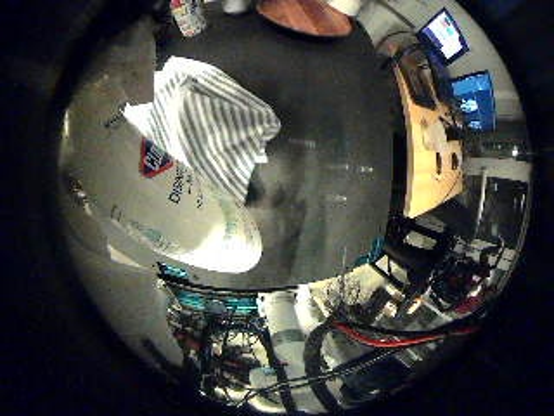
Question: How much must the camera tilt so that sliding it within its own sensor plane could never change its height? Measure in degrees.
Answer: 18

